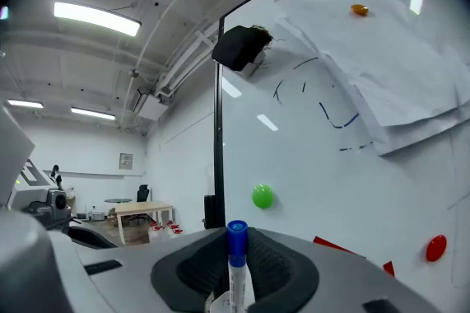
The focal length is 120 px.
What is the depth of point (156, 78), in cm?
196.0
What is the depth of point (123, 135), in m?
3.35
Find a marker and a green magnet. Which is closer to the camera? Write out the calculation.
Marker: pixel (237, 279), depth ≈ 10.3 cm
Green magnet: pixel (263, 197), depth ≈ 14.4 cm
Compare the depths: 10.3 < 14.4
Closer to the camera: marker
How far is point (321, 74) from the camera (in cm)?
11.5
